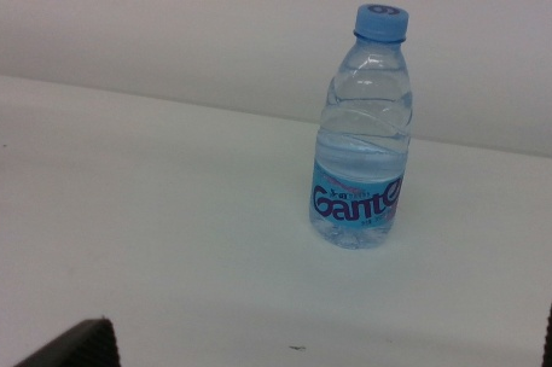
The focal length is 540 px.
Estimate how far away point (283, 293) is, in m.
0.352
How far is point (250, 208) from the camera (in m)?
0.431
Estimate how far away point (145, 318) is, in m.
0.322
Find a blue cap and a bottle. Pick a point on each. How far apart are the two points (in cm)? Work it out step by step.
Blue cap: at (381, 19), depth ≈ 30.3 cm
Bottle: at (362, 140), depth ≈ 34.3 cm
Gap in the image plane ≈ 6.1 cm
Depth gap = 34.3 - 30.3 = 4.0 cm
Total distance = sqrt(gap in the image plane^2 + depth gap^2) = sqrt(6.1^2 + 4.0^2) = 7.3 cm
